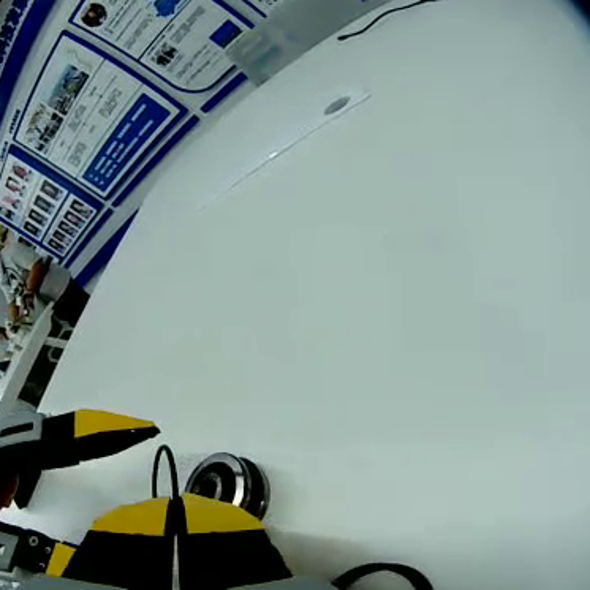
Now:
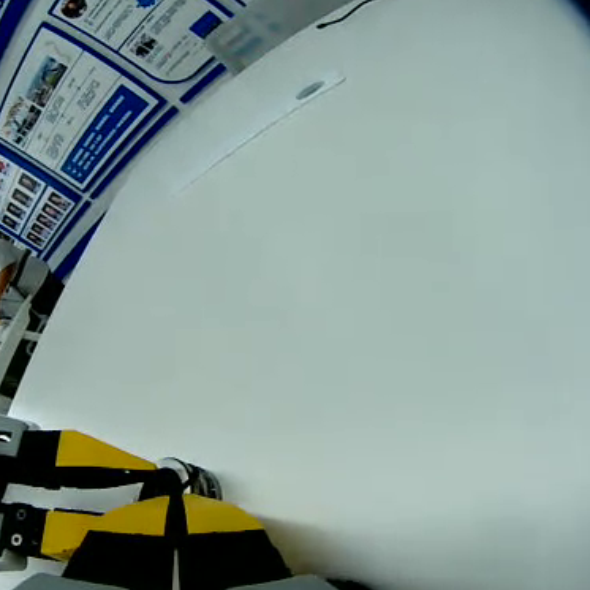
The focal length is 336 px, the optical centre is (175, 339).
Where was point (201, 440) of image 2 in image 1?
[241, 441]
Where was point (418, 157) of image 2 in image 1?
[440, 178]
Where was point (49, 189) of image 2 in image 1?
[71, 196]
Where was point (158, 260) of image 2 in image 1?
[191, 270]
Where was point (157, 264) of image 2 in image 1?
[190, 275]
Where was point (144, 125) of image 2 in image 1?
[166, 134]
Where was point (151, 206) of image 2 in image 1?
[179, 217]
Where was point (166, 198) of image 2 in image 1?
[196, 209]
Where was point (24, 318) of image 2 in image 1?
[46, 324]
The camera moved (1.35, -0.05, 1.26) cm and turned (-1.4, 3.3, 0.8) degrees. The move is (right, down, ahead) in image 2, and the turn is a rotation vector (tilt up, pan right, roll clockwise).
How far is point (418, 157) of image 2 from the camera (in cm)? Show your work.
In image 1: (440, 178)
Lens distortion: too large to triangulate
Estimated depth ~ 12.8 cm
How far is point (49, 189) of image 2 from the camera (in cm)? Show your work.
In image 1: (71, 196)
Lens distortion: too large to triangulate
Estimated depth ~ 267.0 cm
